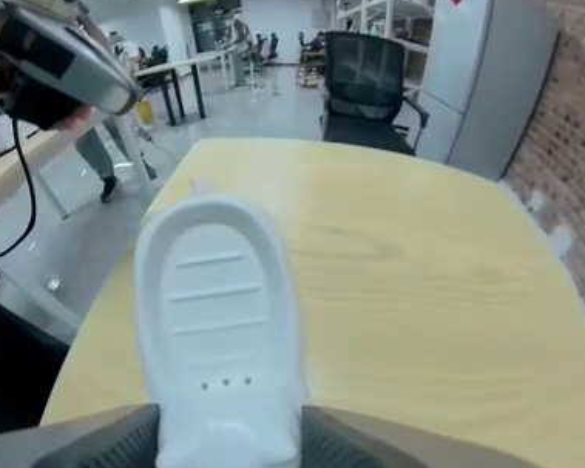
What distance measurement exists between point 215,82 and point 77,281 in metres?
4.59

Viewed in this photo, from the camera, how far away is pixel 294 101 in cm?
334.3

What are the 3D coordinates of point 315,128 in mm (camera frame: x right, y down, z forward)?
(276, -1134, 2581)

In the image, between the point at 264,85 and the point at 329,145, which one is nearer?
the point at 329,145

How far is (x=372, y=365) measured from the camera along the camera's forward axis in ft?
0.48

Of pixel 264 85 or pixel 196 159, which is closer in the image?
pixel 196 159

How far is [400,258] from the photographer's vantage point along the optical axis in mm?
221

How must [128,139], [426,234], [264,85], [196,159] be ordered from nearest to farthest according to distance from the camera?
[426,234] < [196,159] < [128,139] < [264,85]

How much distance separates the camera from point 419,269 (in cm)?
21.4

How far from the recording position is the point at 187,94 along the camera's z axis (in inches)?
137.50

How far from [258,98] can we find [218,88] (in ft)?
3.53

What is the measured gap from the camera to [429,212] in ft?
0.94

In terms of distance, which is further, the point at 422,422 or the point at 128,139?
the point at 128,139

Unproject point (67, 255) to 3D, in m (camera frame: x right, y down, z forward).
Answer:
(-1.388, 0.057, 1.028)

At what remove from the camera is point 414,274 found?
210 mm

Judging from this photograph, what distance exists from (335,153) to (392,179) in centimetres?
9.0

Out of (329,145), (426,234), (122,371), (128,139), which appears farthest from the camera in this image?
(128,139)

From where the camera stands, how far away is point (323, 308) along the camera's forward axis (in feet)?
0.57

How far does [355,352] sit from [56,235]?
6.429 ft

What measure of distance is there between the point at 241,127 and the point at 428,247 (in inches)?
103.54

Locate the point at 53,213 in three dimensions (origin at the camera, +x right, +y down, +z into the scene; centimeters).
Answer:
(-188.8, -29.3, 129.6)

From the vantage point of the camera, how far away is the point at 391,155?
0.39m

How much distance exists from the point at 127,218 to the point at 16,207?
1.48 metres
